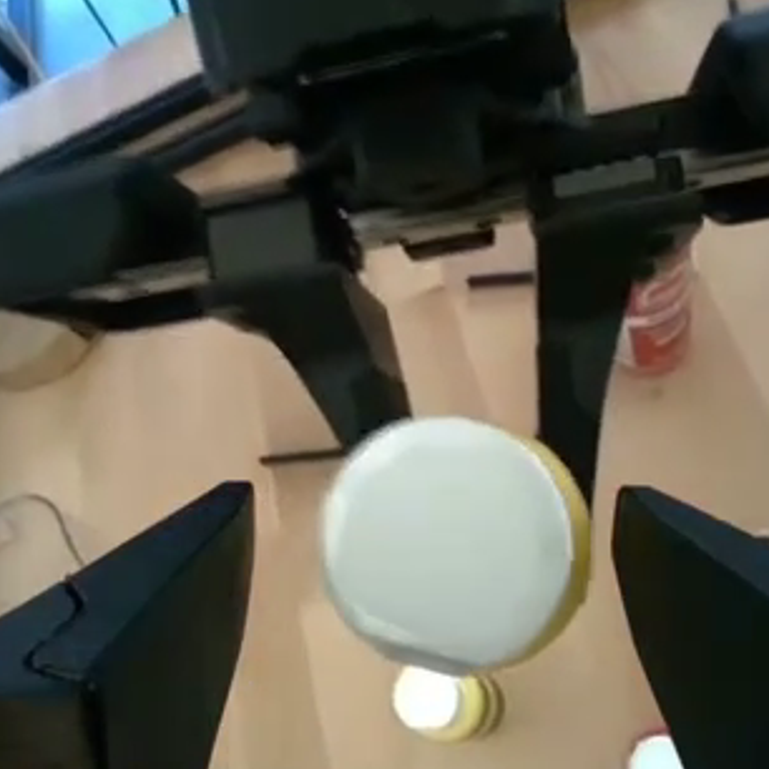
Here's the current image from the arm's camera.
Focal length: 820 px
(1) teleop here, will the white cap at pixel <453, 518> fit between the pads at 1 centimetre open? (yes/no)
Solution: No.
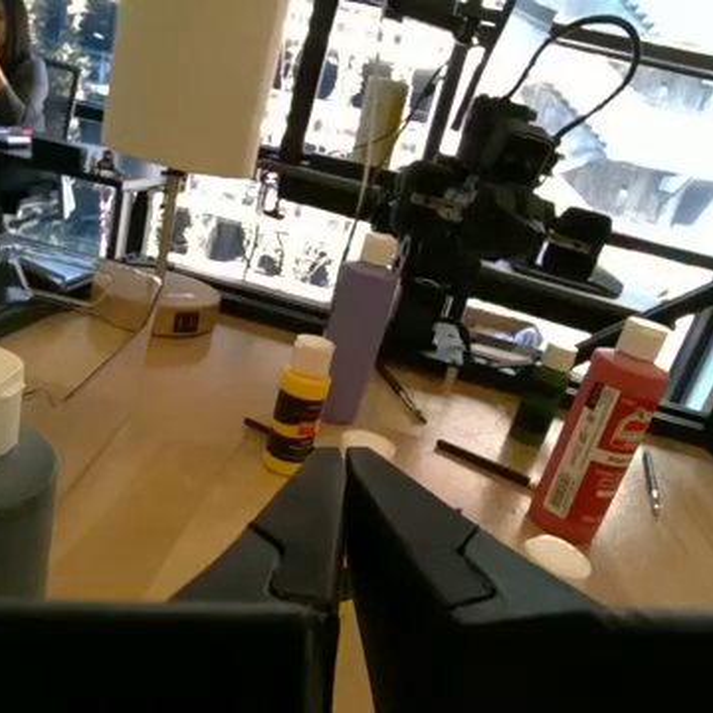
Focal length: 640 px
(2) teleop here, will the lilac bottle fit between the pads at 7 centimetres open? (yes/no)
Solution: Yes.
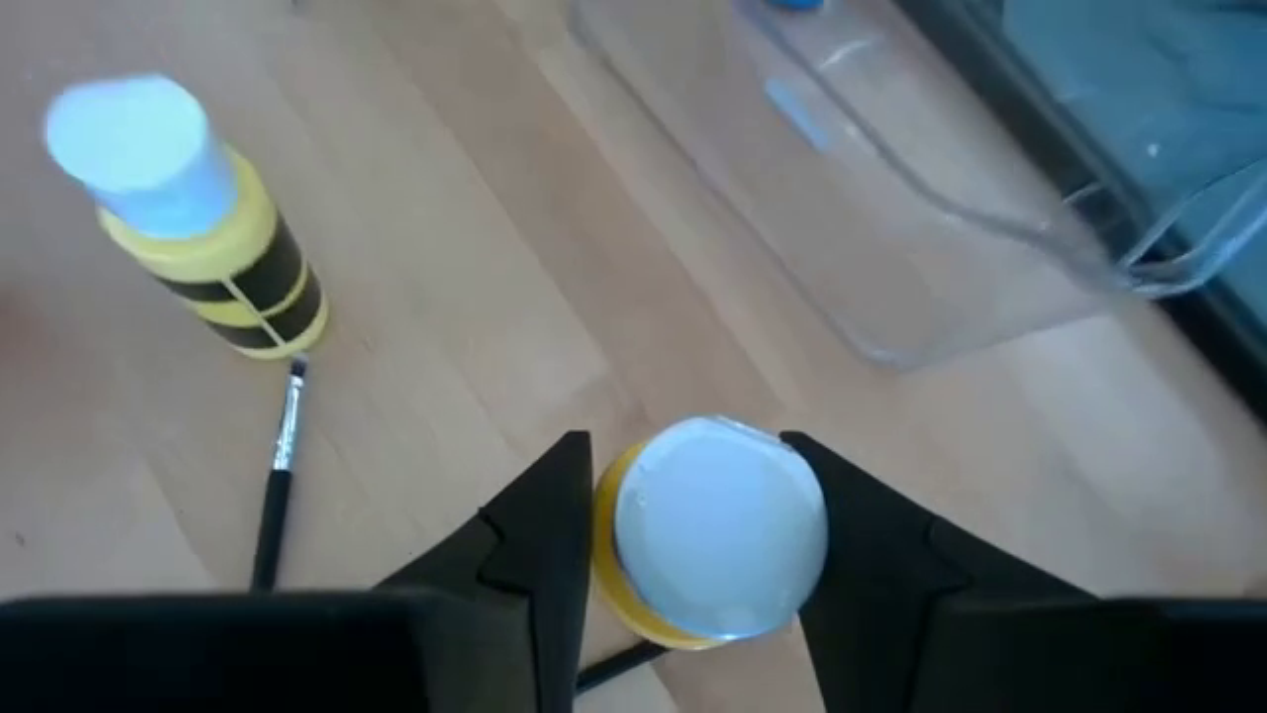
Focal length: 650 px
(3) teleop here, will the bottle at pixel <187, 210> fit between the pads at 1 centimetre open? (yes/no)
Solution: No.
